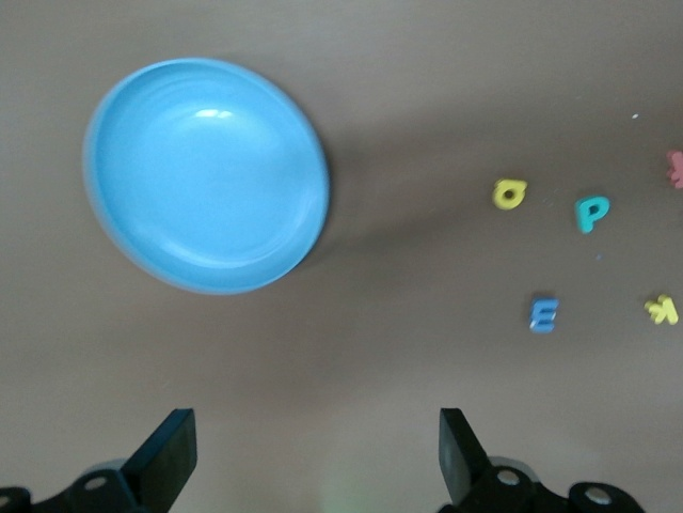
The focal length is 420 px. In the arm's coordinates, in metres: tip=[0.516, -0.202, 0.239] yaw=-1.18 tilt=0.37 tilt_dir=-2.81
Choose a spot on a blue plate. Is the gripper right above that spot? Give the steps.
Blue plate: pixel (207, 184)
Where the gripper would land: (338, 212)
Error right in the picture ≈ -0.114 m
Error up in the picture ≈ 0.030 m
Picture right, in the arm's axes = (cos(yaw), sin(yaw)) = (cos(-1.18), sin(-1.18)) = (0.381, -0.925)
Picture up, in the arm's axes = (-sin(yaw), cos(yaw)) = (0.925, 0.381)
Move = error right × picture right + error up × picture up = -0.114 × (0.381, -0.925) + 0.030 × (0.925, 0.381) = (-0.016, 0.117) m
Target = tip + move = (0.516, -0.202) + (-0.016, 0.117) = (0.500, -0.085) m
Distance to move = √((-0.016)² + 0.117²) = 0.118 m
Lined up (within 0.02 m)? 0.118 ≥ 0.02, so no
